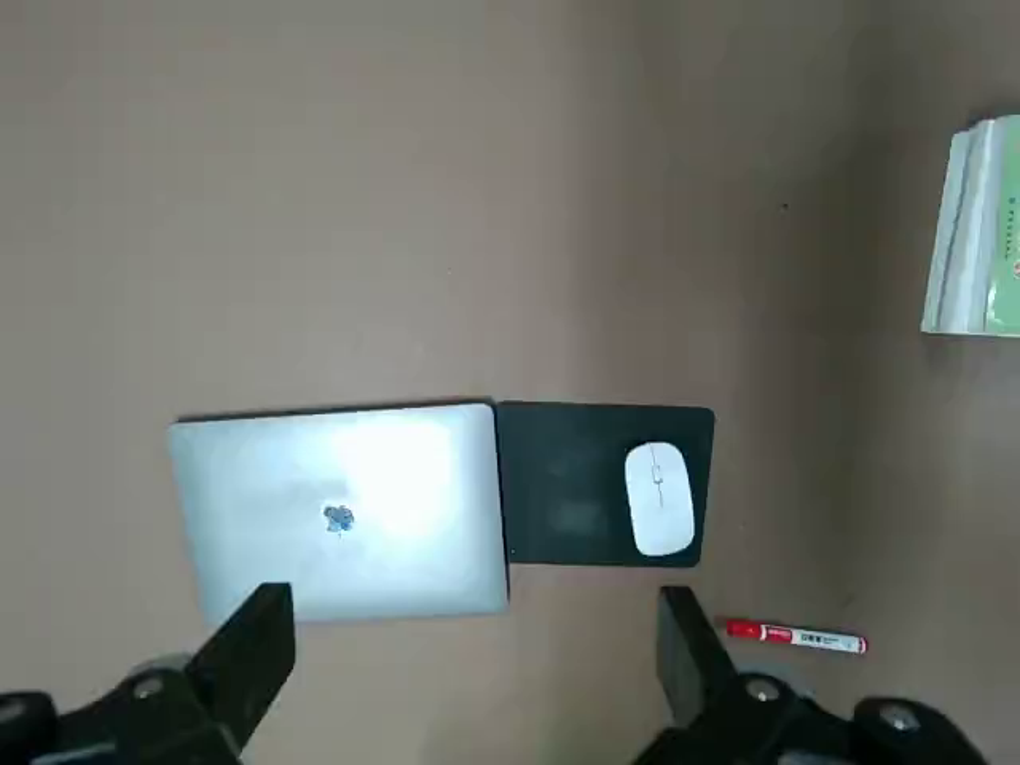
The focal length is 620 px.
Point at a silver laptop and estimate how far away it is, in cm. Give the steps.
Location: (362, 509)
Endpoints: (187, 527), (499, 506)
Size in the image = √((499 - 187)² + (527 - 506)²) = 313 px
True size ≈ 30.3 cm
Distance = focal length · true size / size in the image = 620 · 30.3 / 313 = 60.0 cm
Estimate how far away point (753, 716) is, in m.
0.089
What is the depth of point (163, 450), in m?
0.588
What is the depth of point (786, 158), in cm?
53.7
